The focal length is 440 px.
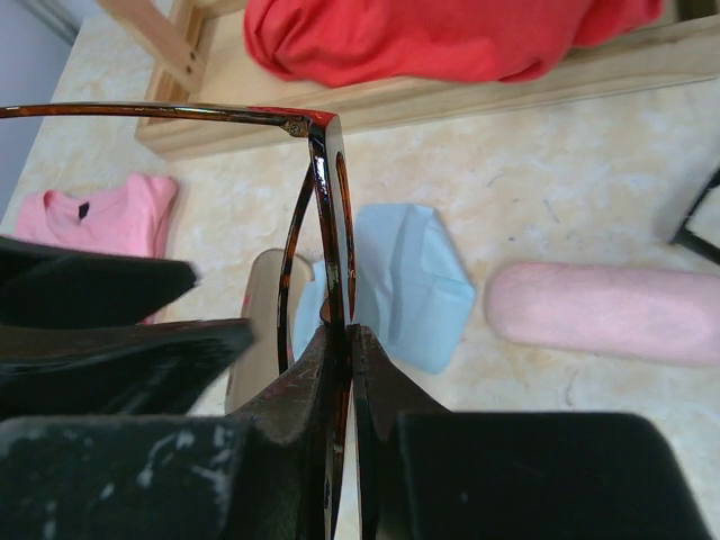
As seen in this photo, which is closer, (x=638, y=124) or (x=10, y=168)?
(x=638, y=124)

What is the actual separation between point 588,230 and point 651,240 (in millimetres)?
44

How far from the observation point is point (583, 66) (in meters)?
0.349

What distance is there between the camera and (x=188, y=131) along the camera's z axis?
478 mm

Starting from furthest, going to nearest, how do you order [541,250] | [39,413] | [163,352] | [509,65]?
[541,250]
[509,65]
[163,352]
[39,413]

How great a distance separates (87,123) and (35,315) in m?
0.591

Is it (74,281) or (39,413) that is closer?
(39,413)

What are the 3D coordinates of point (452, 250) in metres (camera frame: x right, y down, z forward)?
(0.078, -0.020, 0.371)

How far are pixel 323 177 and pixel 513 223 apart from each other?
29.8 cm

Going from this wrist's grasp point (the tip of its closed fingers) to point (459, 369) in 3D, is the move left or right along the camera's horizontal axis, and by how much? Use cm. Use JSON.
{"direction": "right", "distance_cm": 8.2}

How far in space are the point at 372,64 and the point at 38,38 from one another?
2.101 ft

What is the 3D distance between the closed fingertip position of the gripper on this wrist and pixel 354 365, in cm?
4.2

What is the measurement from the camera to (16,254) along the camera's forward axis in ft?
0.512

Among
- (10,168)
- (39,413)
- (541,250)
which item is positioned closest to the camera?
(39,413)

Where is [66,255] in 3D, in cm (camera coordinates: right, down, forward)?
(-11.4, -0.7, 16.9)

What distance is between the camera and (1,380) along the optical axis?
0.360ft

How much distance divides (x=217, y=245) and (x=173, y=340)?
0.340 meters

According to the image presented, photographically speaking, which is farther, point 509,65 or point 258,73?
point 258,73

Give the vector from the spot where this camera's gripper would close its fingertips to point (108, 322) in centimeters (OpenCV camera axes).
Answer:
(-10.6, 0.1, 4.2)

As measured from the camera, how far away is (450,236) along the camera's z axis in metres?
0.385

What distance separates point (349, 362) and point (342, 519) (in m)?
0.290

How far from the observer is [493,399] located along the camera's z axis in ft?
1.089

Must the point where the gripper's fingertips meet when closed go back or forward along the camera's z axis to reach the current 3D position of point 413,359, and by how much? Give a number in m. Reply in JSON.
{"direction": "forward", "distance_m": 0.213}

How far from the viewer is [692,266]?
313 mm

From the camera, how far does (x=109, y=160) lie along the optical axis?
0.589m

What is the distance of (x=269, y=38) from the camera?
45.0cm

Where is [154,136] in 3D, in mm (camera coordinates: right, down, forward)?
(-232, -155, 495)
